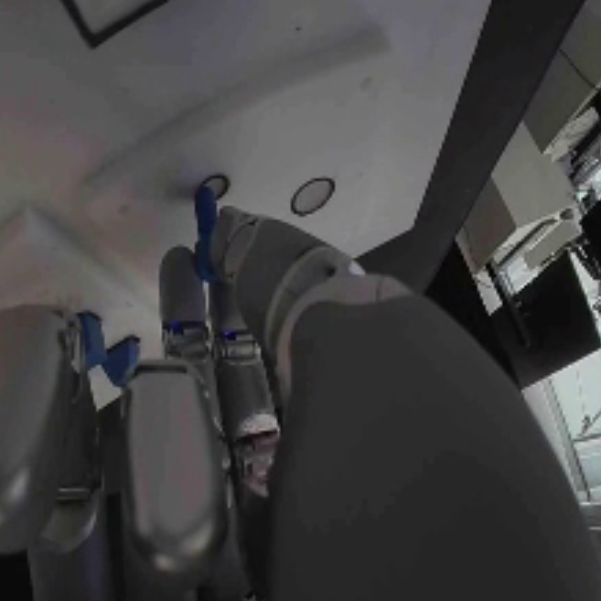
(1) Depth to the spot at 144,141, please.
Solution: Looks like 10.9 cm.
(2) Find the depth of the spot at 91,48.
Solution: I'd say 6.0 cm.
(3) Say which is more distant from the camera: the spot at 305,141 or the spot at 91,86.
Solution: The farther one is the spot at 305,141.
(4) How far into the scene is the spot at 456,59, counting from the camera?
Solution: I'd estimate 14.5 cm.
(5) distance camera the spot at 423,61
Solution: Looks like 13.8 cm.
